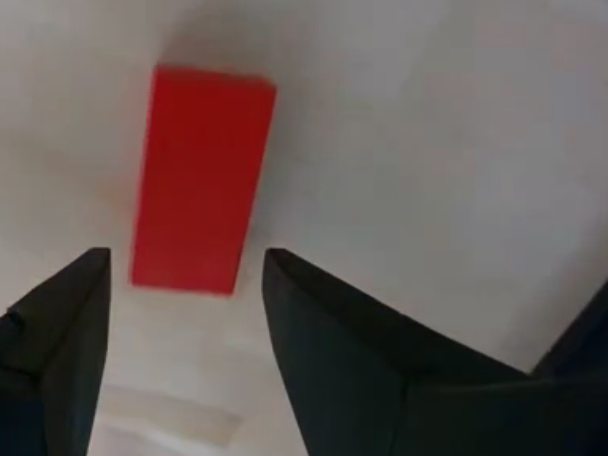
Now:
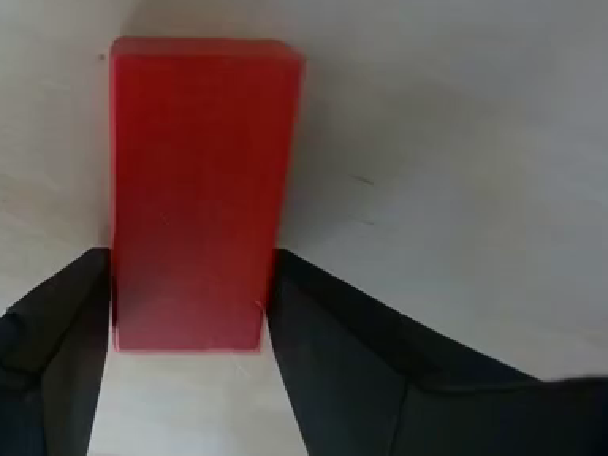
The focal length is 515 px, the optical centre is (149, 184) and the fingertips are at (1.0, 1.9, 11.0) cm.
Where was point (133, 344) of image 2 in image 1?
[142, 282]
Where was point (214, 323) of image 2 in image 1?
[203, 273]
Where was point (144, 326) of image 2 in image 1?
[151, 270]
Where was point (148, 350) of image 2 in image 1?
[152, 287]
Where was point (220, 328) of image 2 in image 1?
[208, 276]
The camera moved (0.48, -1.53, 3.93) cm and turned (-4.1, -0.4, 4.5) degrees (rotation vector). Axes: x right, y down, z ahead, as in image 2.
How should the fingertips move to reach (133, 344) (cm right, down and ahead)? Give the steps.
Same point in image 1: (142, 282)
Lens distortion: small
Without the rotation = (142, 282) rotated by (4.1, 0.4, -4.5) degrees = (152, 244)
Parallax in y = 244 − 344 = -100 px
Pixels from centre = 244 − 184 = 60 px
Depth = (focal length × move down − pixels from centre × move ahead) / parallax = (515 × (-1.53) − 60 × 3.93) / (-100) = (-787.95 − 235.8) / (-100) = -1023.75 / (-100) = 10.2 cm
Right of the camera = (x − centre x) × depth / focal length = (133 − 149) × 10.2 / 515 = -0.3 cm
Down from the camera = (y − centre y) × depth / focal length = (344 − 184) × 10.2 / 515 = 3.2 cm
From the fingertips = (right, down, depth) − fingertips = (-0.3, 3.2, 10.2) − (1.0, 1.9, 11.0) = (-1.3, 1.3, -0.8) cm
If I closed now, would that point be between the fingertips? yes
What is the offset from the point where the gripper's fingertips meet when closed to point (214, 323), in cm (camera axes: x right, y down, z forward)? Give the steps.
Same point in image 1: (203, 273)
Lens distortion: small
Without the rotation = (203, 273) rotated by (4.1, 0.4, -4.5) degrees = (211, 231)
Parallax in y = 231 − 323 = -92 px
Pixels from centre = 231 − 184 = 47 px
Depth = (focal length × move down − pixels from centre × move ahead) / parallax = (515 × (-1.53) − 47 × 3.93) / (-92) = (-787.95 − 184.71) / (-92) = -972.66 / (-92) = 10.6 cm
Right of the camera = (x − centre x) × depth / focal length = (214 − 149) × 10.6 / 515 = 1.3 cm
Down from the camera = (y − centre y) × depth / focal length = (323 − 184) × 10.6 / 515 = 2.9 cm
From the fingertips = (right, down, depth) − fingertips = (1.3, 2.9, 10.6) − (1.0, 1.9, 11.0) = (0.3, 1.0, -0.4) cm
If I closed now, would that point be between the fingertips? yes
